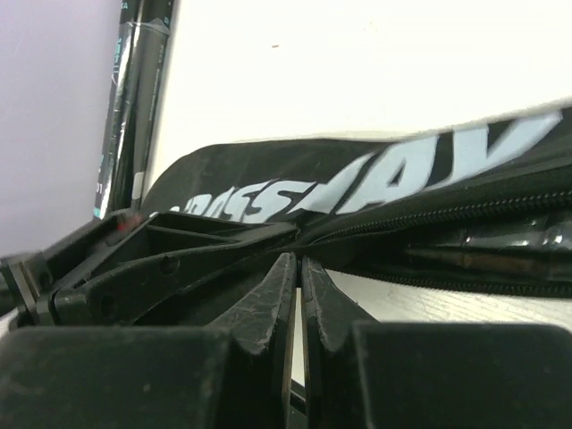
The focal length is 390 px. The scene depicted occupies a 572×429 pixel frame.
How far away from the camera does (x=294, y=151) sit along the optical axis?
0.37 metres

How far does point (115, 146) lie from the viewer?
1.932ft

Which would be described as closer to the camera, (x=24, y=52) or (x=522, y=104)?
(x=522, y=104)

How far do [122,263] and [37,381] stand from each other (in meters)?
0.15

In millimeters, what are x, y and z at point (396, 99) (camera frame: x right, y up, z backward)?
(92, 96, -319)

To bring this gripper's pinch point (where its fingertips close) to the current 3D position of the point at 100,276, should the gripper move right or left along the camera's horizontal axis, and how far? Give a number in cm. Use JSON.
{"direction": "left", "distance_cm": 7.2}

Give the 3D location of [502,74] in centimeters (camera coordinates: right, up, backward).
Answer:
(15.0, 9.7, -25.9)

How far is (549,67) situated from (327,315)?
0.827 feet

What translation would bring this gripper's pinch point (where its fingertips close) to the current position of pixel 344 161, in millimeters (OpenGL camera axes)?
(45, 63, -175)

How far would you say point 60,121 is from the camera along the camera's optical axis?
2.211 ft

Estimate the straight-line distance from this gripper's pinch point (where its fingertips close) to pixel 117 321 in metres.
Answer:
0.07

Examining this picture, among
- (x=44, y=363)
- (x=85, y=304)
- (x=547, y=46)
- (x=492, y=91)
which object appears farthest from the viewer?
(x=492, y=91)

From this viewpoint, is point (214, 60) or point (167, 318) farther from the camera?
point (214, 60)

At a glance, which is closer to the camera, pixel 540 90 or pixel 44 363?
pixel 44 363

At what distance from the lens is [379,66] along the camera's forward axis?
332 millimetres

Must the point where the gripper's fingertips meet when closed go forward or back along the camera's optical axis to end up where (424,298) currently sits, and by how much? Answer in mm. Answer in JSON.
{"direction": "forward", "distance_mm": 148}

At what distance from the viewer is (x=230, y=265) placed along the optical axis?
0.19 metres

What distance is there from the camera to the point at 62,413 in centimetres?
3.0

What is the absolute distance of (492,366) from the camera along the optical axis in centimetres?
3.0

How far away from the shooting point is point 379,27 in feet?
1.09

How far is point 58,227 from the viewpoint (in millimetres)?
721

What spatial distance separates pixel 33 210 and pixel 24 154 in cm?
9.7

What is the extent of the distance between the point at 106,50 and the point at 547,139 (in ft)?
2.32

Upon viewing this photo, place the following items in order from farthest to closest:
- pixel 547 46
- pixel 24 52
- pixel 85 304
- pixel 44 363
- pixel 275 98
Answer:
1. pixel 24 52
2. pixel 275 98
3. pixel 547 46
4. pixel 85 304
5. pixel 44 363

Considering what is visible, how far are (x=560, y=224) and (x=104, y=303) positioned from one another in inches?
7.65

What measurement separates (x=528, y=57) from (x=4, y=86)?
0.70 metres

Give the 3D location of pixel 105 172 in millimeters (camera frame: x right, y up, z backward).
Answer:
(-274, 63, -599)
